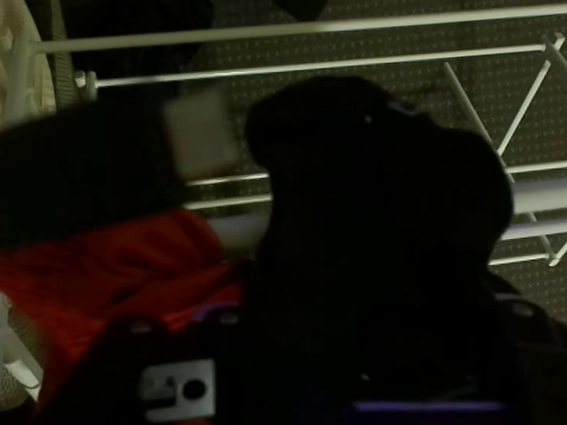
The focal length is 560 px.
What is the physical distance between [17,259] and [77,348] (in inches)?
1.23

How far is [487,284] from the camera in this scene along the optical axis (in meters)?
0.15

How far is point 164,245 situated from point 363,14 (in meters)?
1.10

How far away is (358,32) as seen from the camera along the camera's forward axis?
3.877ft

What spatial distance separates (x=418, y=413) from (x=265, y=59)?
3.671 feet

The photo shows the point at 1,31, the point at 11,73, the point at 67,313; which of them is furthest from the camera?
the point at 1,31

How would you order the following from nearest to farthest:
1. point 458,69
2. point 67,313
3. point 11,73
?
point 67,313 → point 11,73 → point 458,69

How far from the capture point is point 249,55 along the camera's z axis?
3.770 ft

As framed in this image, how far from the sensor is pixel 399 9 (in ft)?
3.86

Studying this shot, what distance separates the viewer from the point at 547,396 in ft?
0.30

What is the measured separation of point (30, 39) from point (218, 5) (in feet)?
2.34

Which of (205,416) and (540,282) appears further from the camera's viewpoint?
(540,282)

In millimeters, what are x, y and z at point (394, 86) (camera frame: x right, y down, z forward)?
(239, -273, 1229)

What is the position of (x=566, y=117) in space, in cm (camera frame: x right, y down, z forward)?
(62.7, -21.2, 128.1)

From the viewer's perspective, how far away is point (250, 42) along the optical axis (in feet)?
3.76

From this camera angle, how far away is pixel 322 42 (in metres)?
1.17

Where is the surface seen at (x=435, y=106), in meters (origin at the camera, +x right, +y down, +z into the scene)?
(0.334, -0.234, 1.256)

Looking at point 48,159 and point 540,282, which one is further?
point 540,282

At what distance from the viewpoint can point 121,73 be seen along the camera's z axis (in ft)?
3.43

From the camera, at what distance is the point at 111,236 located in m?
0.16

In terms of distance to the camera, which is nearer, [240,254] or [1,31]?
[240,254]

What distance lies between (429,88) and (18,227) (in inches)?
47.58

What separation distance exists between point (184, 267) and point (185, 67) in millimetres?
1022
